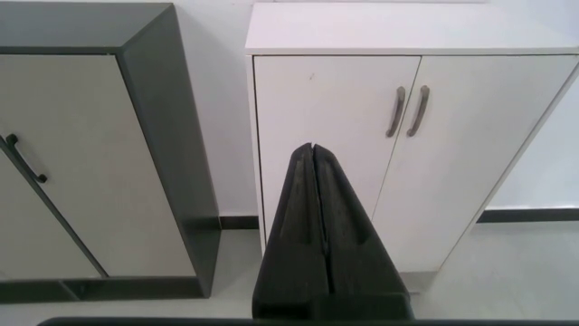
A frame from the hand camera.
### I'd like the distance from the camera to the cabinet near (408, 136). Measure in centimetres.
~51.5 centimetres

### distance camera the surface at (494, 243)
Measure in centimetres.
~100.7 centimetres

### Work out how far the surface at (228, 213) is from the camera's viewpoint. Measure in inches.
~40.1 inches

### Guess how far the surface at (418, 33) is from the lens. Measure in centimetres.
~45.8 centimetres

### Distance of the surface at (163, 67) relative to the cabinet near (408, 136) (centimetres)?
~47.2 centimetres

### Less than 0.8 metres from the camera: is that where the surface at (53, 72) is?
yes

